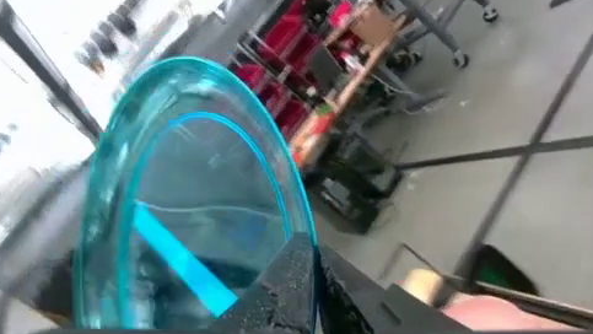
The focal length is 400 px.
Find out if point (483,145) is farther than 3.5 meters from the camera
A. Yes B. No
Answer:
B
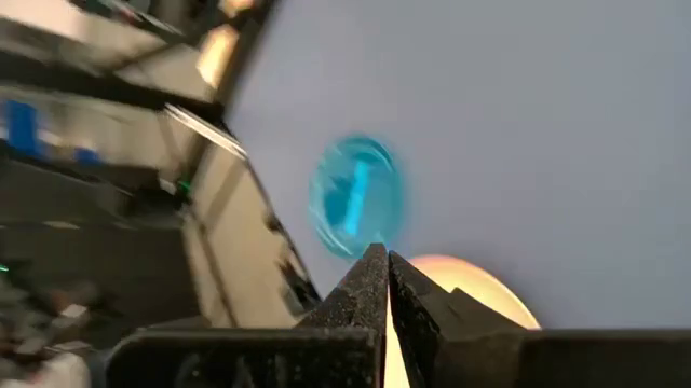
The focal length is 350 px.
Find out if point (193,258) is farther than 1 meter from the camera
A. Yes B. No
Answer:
A
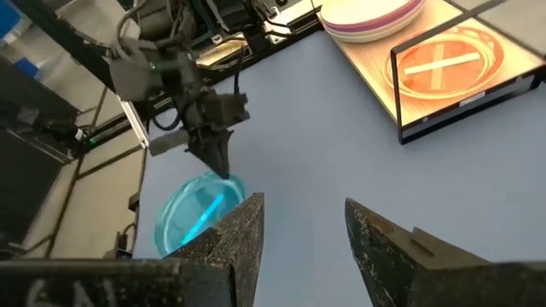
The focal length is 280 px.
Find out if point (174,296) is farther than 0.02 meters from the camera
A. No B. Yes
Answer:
B
